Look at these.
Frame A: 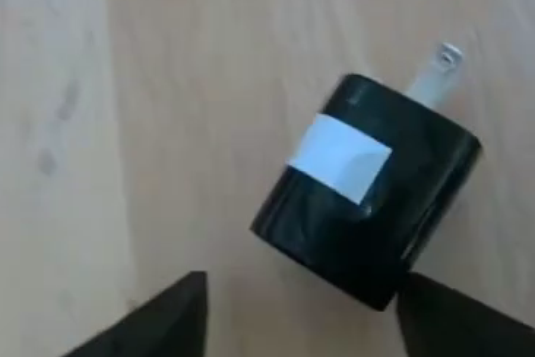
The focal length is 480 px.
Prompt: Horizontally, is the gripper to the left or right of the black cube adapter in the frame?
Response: left

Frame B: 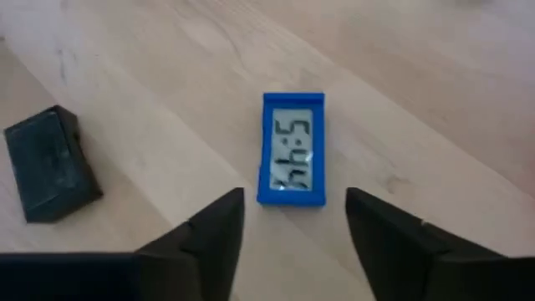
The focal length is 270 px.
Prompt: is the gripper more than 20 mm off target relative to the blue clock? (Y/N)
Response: N

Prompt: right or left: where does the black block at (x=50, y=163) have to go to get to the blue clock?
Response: right

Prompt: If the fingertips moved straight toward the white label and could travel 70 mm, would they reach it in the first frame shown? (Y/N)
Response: Y

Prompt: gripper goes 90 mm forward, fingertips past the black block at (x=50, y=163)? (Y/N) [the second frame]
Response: Y

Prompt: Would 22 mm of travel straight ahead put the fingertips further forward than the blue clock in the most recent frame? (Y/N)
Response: N

